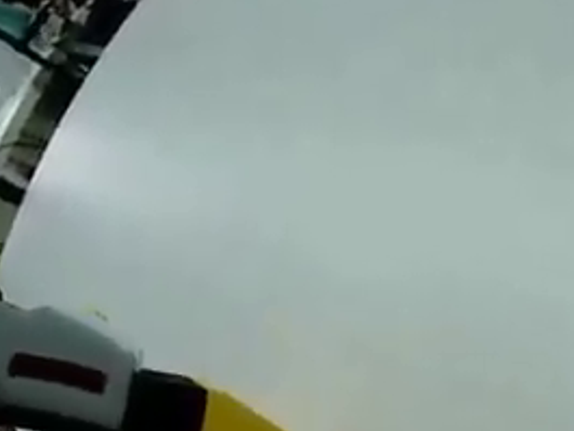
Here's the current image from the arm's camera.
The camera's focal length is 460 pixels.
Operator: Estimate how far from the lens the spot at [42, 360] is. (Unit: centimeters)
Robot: approximately 10.0cm
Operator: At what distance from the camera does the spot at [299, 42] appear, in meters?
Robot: approximately 0.278m
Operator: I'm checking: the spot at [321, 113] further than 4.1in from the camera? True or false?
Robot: true
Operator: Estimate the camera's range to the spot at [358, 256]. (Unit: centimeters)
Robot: approximately 17.1cm
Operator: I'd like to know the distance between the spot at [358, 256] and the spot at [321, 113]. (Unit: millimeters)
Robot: approximately 88mm
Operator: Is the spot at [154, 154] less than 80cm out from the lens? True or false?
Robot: true
